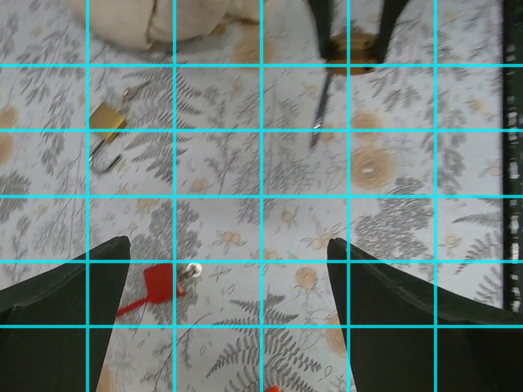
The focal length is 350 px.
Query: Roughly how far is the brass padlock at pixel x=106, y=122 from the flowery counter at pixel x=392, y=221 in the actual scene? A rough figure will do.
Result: 30 cm.
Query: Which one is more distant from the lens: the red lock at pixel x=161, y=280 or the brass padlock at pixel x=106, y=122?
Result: The brass padlock.
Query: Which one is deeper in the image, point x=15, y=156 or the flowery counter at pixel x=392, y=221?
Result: Point x=15, y=156.
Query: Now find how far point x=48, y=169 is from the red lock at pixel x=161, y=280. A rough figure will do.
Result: 19 cm.
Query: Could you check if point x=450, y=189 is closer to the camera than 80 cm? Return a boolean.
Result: True
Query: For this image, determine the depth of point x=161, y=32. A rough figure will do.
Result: 36 cm.
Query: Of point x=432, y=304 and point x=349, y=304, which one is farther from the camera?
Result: Point x=349, y=304.
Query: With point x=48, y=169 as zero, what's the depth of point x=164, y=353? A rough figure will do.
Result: -6 cm.
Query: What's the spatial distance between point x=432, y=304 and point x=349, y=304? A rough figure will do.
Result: 4 cm.
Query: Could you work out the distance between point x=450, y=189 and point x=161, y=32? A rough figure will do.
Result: 32 cm.
